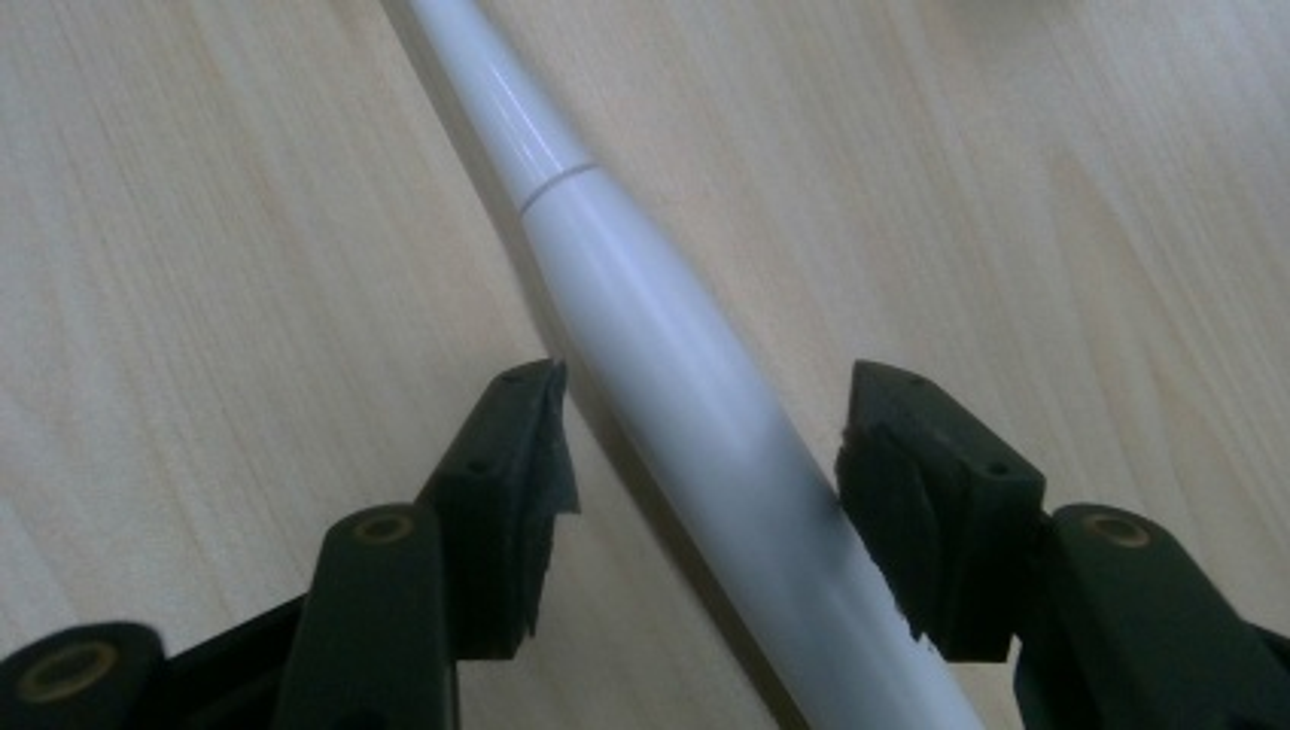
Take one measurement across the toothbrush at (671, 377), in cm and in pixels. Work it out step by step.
Real size ≈ 2.4 cm
Opposite edges: (616, 412), (734, 338)
Size in the image = √((734 - 616)² + (412 - 338)²) = 139 px
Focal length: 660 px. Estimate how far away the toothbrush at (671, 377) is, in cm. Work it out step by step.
Depth = focal length · real size / size in the image = 660 · 2.4 / 139 = 11.4 cm
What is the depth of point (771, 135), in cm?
13.6
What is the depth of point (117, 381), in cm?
11.5
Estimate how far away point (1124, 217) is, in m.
0.148
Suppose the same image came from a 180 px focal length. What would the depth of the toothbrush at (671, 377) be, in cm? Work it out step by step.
Depth = focal length · real size / size in the image = 180 · 2.4 / 139 = 3.1 cm
